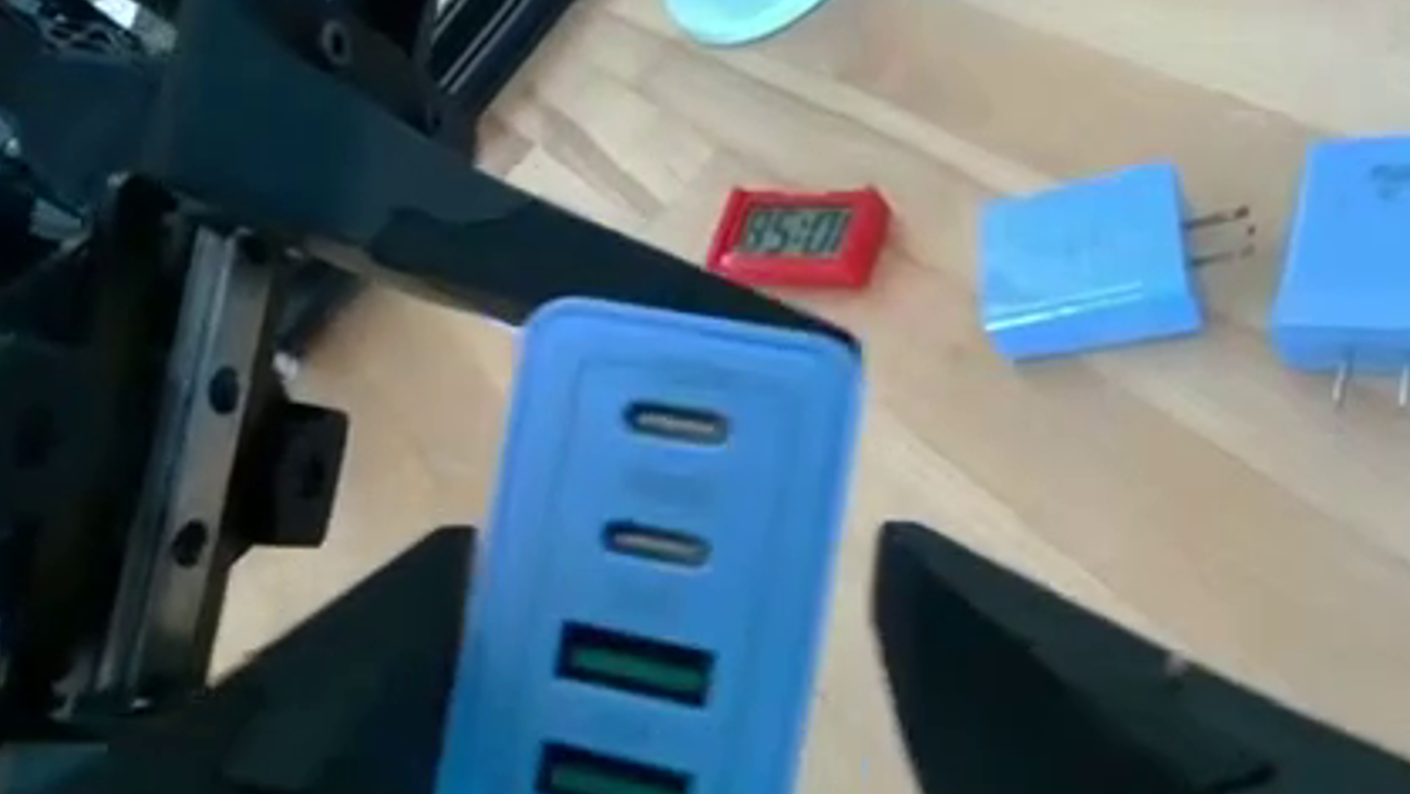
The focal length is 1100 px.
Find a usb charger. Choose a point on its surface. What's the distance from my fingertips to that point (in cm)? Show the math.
Where the fingertips would meet: at (695, 573), depth ≈ 10.9 cm
Usb charger: at (1394, 274), depth ≈ 26.1 cm
Forward = object depth − fingertip depth = 26.1 − 10.9 = 15.2 cm
Right of the fingertips ≈ 18.3 cm
Down from the fingertips ≈ -4.6 cm
Straight-line distance = √(forward² + right² + down²) = √(15.2² + 18.3² + (-4.6)²) = 24.2 cm
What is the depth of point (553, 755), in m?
0.083
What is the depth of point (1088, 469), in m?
0.313
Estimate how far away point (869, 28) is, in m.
0.439
